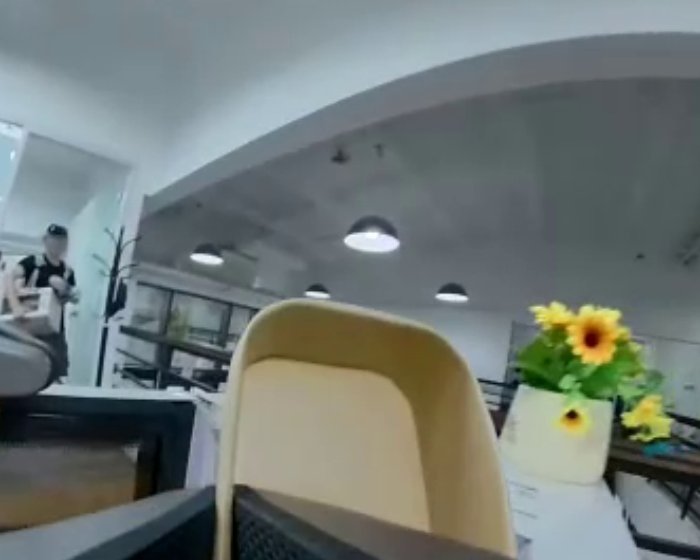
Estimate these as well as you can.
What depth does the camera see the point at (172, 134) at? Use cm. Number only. 239.0
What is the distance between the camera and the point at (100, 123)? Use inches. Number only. 77.5
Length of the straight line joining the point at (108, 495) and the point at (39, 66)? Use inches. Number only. 121.9
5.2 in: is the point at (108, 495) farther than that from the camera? yes
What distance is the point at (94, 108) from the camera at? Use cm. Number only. 192.2
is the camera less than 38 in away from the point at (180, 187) no
